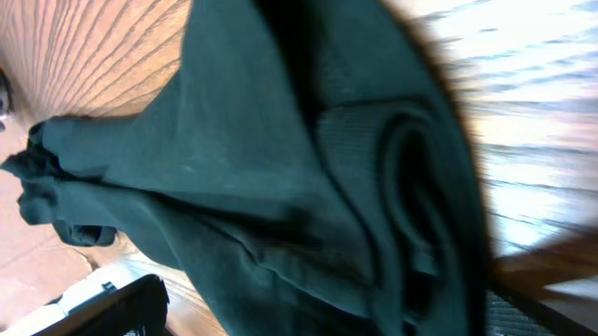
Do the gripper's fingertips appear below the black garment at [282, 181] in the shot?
Yes

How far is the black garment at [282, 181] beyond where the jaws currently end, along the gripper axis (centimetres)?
About 3.5 centimetres

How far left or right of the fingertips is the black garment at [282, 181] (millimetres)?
Left 13 millimetres

